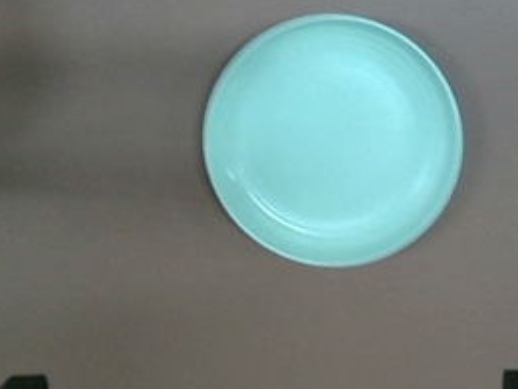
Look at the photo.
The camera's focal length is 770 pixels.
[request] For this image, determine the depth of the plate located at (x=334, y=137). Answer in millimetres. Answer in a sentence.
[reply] The depth of the plate located at (x=334, y=137) is 605 millimetres.
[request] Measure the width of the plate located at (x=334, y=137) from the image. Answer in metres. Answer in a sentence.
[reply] Side to side, the width of the plate located at (x=334, y=137) is about 0.199 metres.
